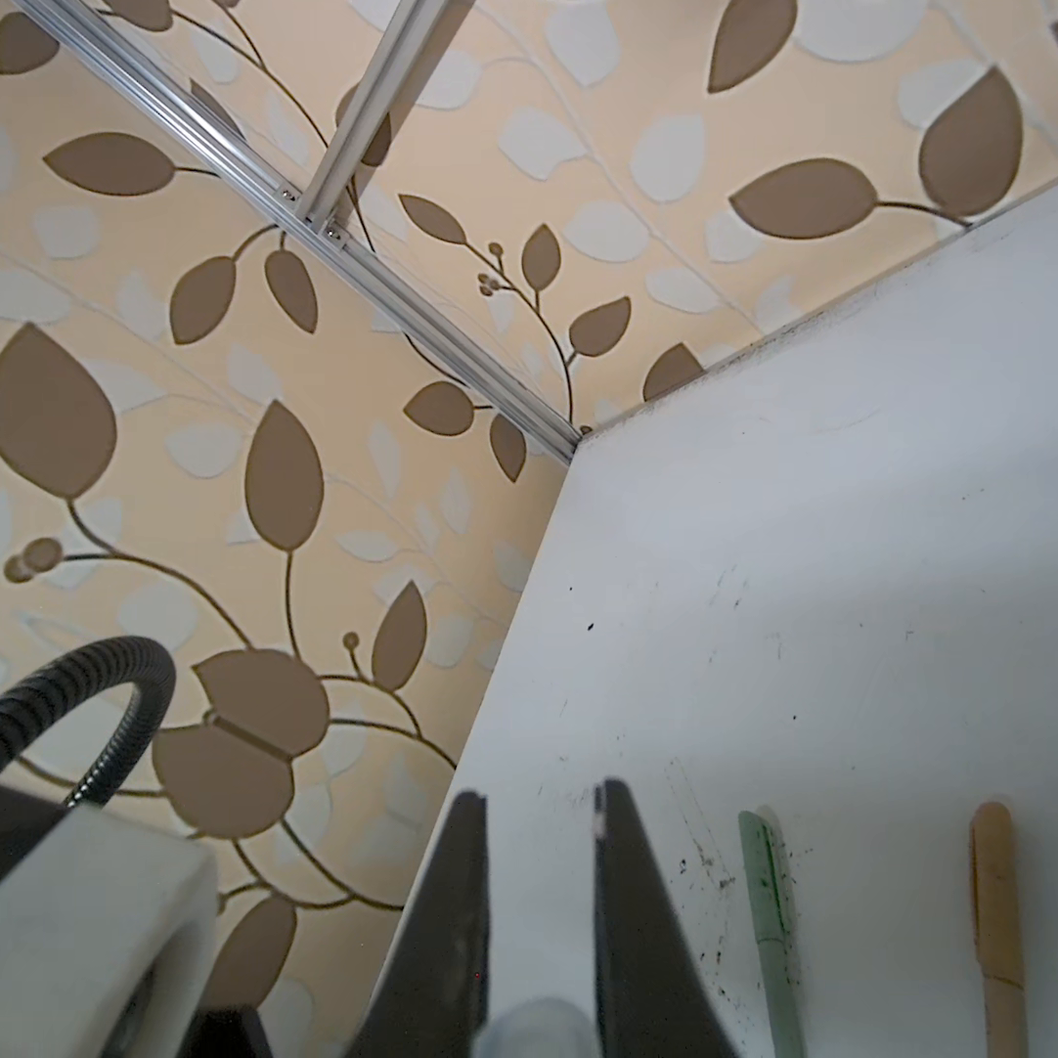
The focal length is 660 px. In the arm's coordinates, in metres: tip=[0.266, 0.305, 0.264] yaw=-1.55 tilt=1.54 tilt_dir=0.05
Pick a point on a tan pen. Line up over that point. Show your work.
Tan pen: pixel (991, 831)
Where the gripper would land: right of the picture
Gap right in the picture ≈ -0.008 m
Gap up in the picture ≈ 0.110 m
Picture right, in the arm's axes = (cos(yaw), sin(yaw)) = (cos(-1.55), sin(-1.55)) = (0.021, -1.000)
Picture up, in the arm's axes = (-sin(yaw), cos(yaw)) = (1.000, 0.021)
Move = gap right × picture right + gap up × picture up = -0.008 × (0.021, -1.000) + 0.110 × (1.000, 0.021) = (0.110, 0.010) m
Goal = tip + move = (0.266, 0.305) + (0.110, 0.010) = (0.376, 0.315) m
Length of the move = √(0.110² + 0.010²) = 0.110 m
Lined up before the move (within 0.02 m)? 0.110 ≥ 0.02, so no
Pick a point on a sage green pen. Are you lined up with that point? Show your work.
Sage green pen: pixel (770, 889)
Where the gripper would land: right of the picture
Gap right in the picture ≈ -0.115 m
Gap up in the picture ≈ 0.135 m
Picture right, in the arm's axes = (cos(yaw), sin(yaw)) = (cos(-1.55), sin(-1.55)) = (0.021, -1.000)
Picture up, in the arm's axes = (-sin(yaw), cos(yaw)) = (1.000, 0.021)
Move = gap right × picture right + gap up × picture up = -0.115 × (0.021, -1.000) + 0.135 × (1.000, 0.021) = (0.133, 0.118) m
Goal = tip + move = (0.266, 0.305) + (0.133, 0.118) = (0.399, 0.423) m
Length of the move = √(0.133² + 0.118²) = 0.178 m
Lined up (within 0.02 m)? 0.178 ≥ 0.02, so no
